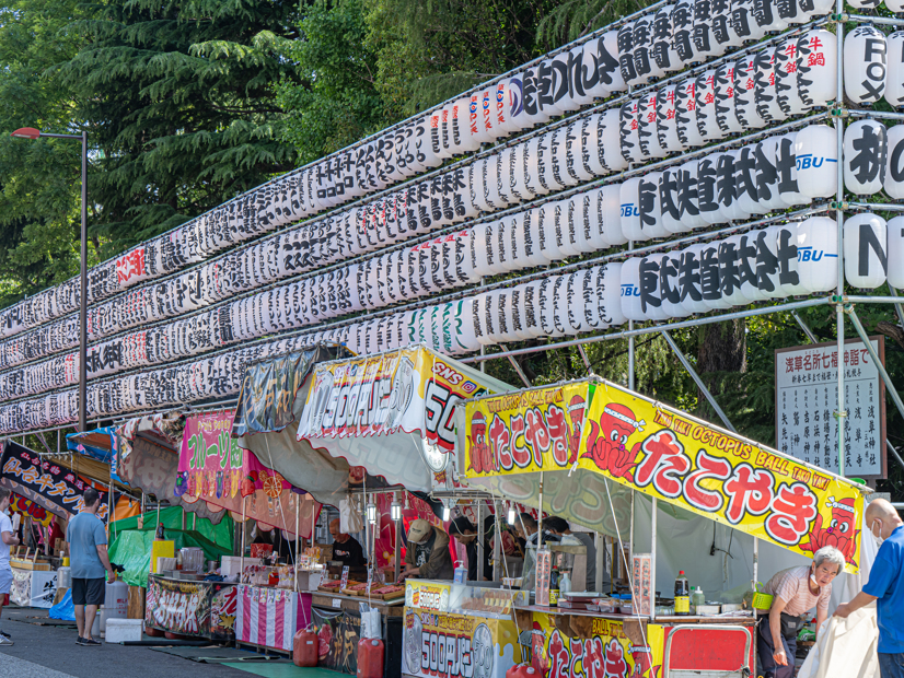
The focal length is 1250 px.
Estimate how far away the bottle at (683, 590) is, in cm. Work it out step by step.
Edges: (682, 570), (681, 614)
Actual size ~ 37.7 cm
Apparent size = sqrt((682 - 681)**2 + (614 - 570)**2) = 44 px
Depth = focal length * actual size / apparent size = 1250 * 37.7 / 44 = 1071.0 cm
